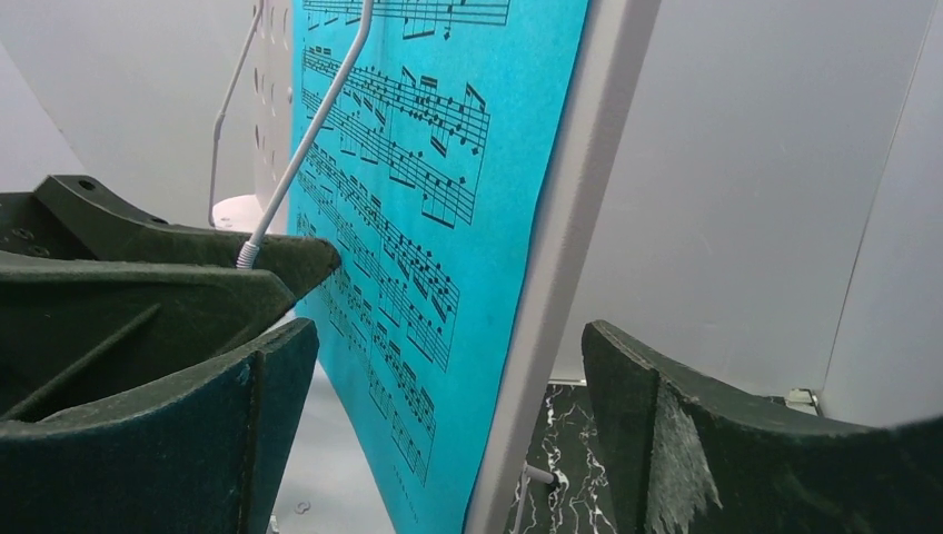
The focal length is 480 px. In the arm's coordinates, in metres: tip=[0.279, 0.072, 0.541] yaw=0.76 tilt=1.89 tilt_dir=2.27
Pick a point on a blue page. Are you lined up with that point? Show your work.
Blue page: pixel (420, 180)
Spot straight below the gripper: (446, 328)
Gap right in the picture ≈ 0.004 m
Gap up in the picture ≈ 0.000 m
Picture right, in the arm's axes = (cos(yaw), sin(yaw)) = (cos(0.76), sin(0.76)) = (0.725, 0.689)
Picture up, in the arm's axes = (-sin(yaw), cos(yaw)) = (-0.689, 0.725)
Move = gap right * picture right + gap up * picture up = 0.004 * (0.725, 0.689) + 0.000 * (-0.689, 0.725) = (0.003, 0.003) m
New position = tip + move = (0.279, 0.072) + (0.003, 0.003) = (0.282, 0.075) m
Length of the move = sqrt(0.003^2 + 0.003^2) = 0.004 m
Lined up (within 0.02 m)? 0.004 < 0.02, so yes
